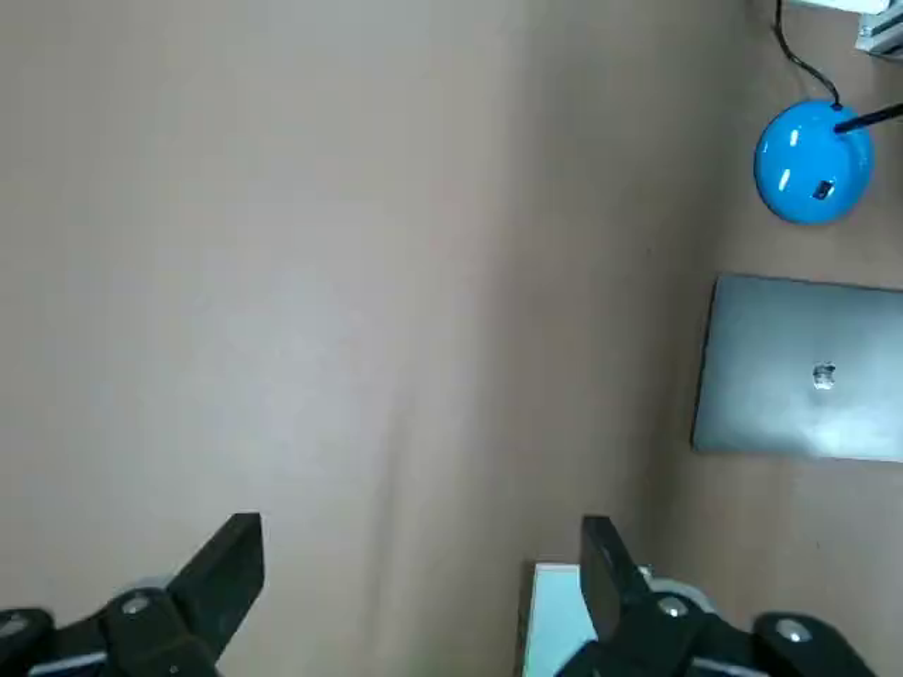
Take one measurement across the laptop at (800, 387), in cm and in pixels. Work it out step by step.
True size ≈ 21.6 cm
Opposite edges: (797, 456), (805, 283)
Apparent size = √((805 - 797)² + (456 - 283)²) = 173 px
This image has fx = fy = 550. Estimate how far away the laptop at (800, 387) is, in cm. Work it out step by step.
Depth = focal length × true size / apparent size = 550 × 21.6 / 173 = 68.7 cm
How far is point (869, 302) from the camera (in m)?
0.66
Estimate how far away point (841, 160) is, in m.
0.61
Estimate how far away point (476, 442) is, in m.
0.66
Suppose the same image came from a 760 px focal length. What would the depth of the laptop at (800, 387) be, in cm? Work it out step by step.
Depth = focal length × true size / apparent size = 760 × 21.6 / 173 = 94.9 cm
